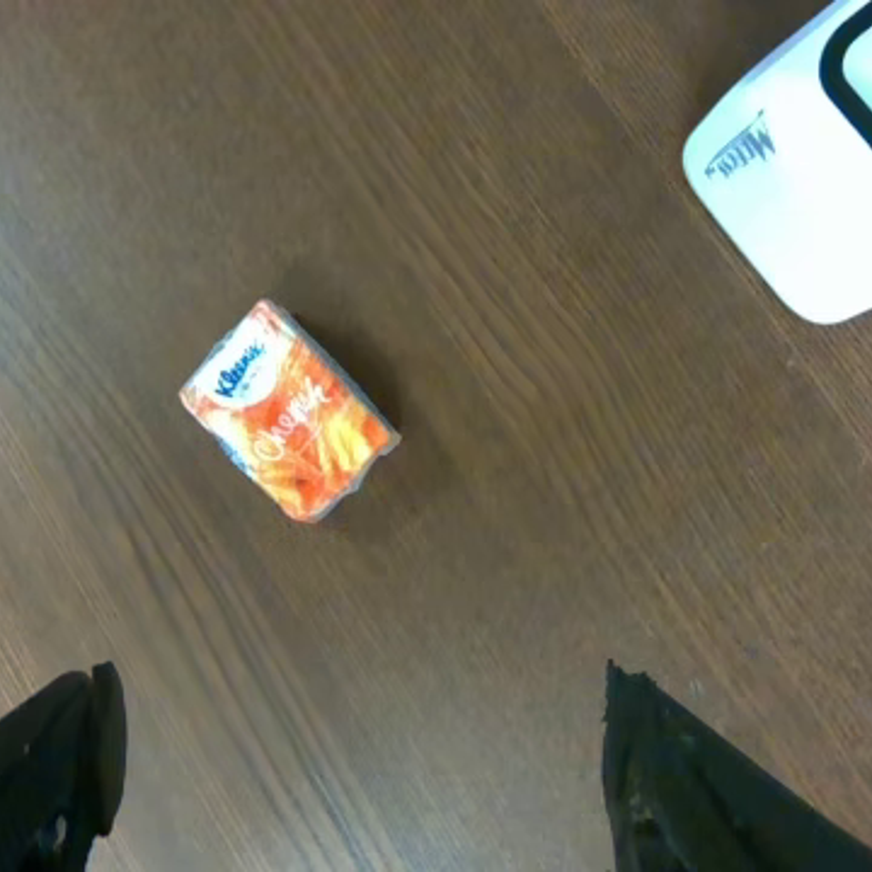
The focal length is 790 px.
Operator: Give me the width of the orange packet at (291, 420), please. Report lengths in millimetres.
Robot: approximately 78 mm
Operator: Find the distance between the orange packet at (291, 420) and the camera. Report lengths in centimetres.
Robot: approximately 30.2 cm
